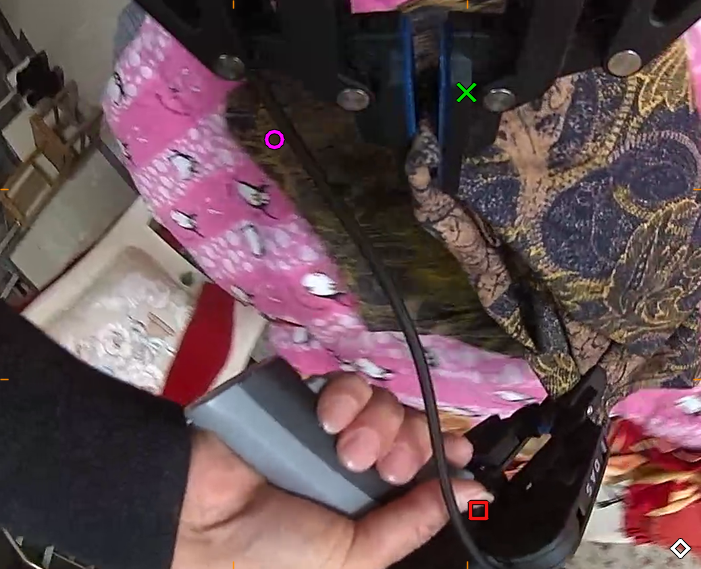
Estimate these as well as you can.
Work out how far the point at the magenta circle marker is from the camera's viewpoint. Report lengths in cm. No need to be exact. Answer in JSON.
{"estimate_cm": 27}
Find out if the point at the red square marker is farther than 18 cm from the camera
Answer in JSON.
{"estimate": false}
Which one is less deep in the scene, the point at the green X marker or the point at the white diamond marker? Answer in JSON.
{"estimate": "point at the green X marker"}
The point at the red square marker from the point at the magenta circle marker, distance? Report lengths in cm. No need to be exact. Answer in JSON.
{"estimate_cm": 26}
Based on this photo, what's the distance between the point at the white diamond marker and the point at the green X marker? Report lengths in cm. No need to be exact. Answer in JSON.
{"estimate_cm": 93}
